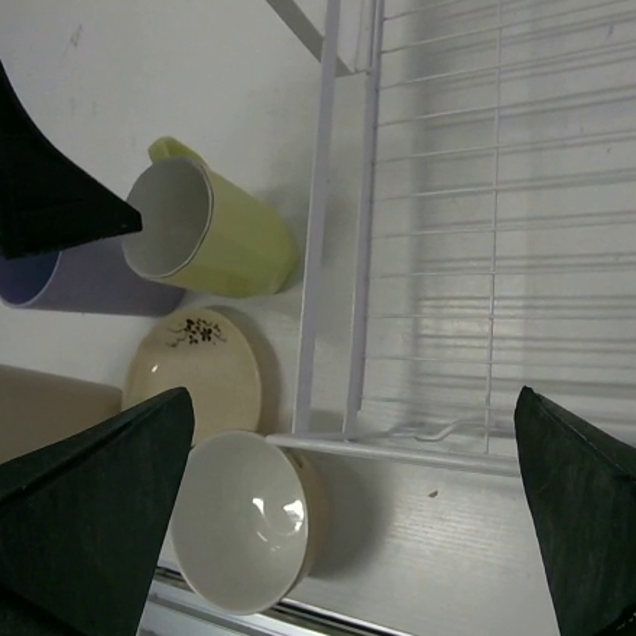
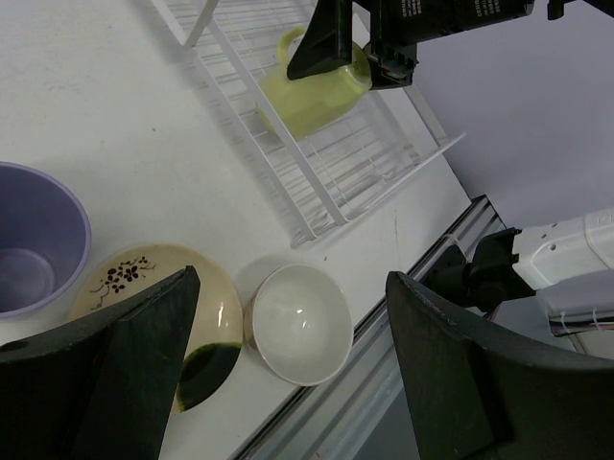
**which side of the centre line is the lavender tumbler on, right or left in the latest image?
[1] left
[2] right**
1

